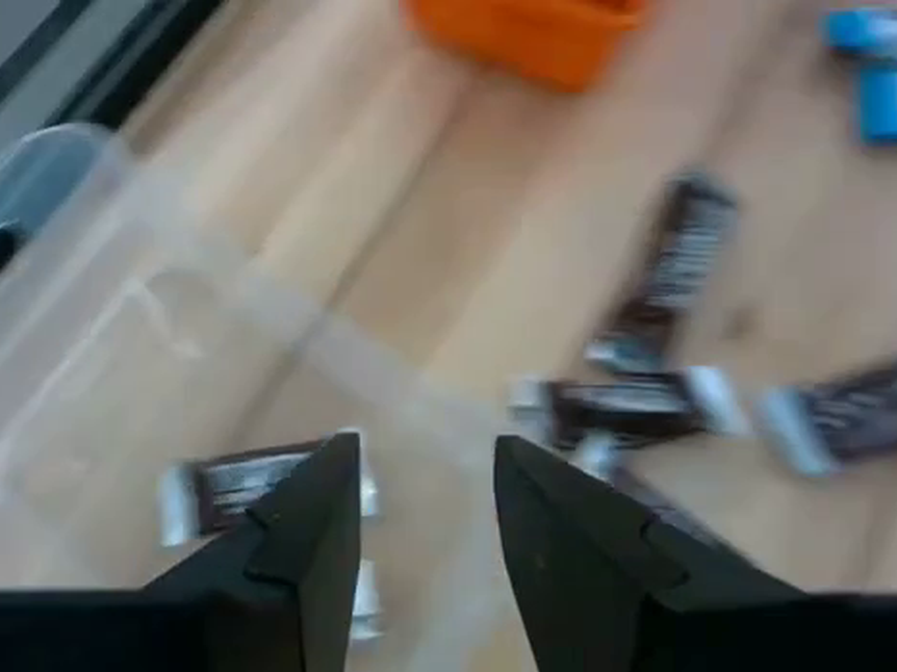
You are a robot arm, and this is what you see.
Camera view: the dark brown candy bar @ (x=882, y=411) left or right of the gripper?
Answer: right
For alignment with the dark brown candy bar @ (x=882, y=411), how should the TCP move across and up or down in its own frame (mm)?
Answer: right by 166mm; down by 37mm
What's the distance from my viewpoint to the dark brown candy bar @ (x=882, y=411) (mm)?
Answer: 214mm
